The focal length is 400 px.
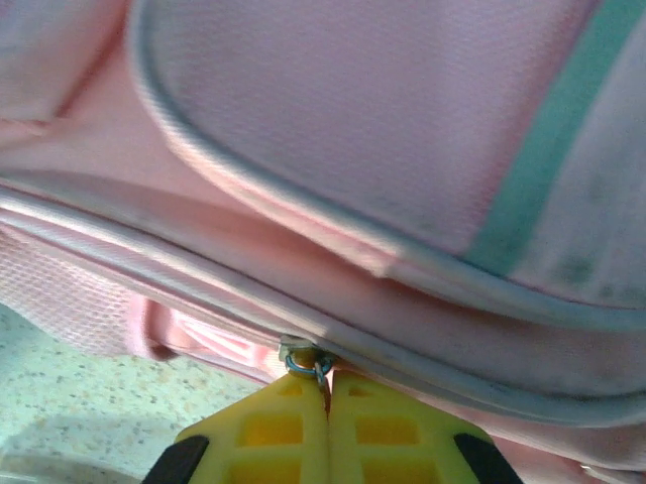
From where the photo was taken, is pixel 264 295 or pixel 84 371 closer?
pixel 264 295

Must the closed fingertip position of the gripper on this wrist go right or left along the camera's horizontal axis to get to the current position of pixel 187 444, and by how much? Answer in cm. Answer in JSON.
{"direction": "left", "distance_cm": 2.3}

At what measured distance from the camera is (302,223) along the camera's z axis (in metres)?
0.078

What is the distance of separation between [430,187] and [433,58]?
2.9cm

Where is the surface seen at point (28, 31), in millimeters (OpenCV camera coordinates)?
(-68, -49, 90)

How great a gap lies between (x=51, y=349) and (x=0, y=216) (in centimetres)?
15.9

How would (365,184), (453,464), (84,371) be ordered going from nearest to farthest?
(453,464)
(365,184)
(84,371)

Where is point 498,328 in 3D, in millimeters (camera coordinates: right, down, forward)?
(36, 17, 81)

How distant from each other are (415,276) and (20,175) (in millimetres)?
94

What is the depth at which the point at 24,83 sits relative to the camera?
92 millimetres

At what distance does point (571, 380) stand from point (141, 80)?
0.350ft

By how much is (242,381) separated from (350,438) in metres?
0.148

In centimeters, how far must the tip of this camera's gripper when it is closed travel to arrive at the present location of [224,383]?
12.4

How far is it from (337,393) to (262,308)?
0.023m

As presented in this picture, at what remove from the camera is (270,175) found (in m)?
0.077

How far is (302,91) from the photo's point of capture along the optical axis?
82mm

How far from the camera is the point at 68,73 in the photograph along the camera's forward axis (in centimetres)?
9.5

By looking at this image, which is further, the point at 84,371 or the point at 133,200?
the point at 84,371

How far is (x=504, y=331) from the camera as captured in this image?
8.1cm

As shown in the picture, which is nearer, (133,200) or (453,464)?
(453,464)

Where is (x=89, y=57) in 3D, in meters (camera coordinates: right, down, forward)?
(-0.058, -0.046, 0.096)

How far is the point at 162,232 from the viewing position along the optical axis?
86 millimetres

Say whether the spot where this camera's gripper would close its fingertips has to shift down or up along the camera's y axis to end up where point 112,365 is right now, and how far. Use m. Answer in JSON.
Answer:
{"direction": "down", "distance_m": 0.030}

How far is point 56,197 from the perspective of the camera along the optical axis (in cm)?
9.1

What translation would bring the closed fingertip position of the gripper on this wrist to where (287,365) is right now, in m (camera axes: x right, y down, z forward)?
(-0.010, -0.008, -0.006)

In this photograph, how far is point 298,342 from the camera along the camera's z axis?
8.9 centimetres

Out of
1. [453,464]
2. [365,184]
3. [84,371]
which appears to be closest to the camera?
[453,464]
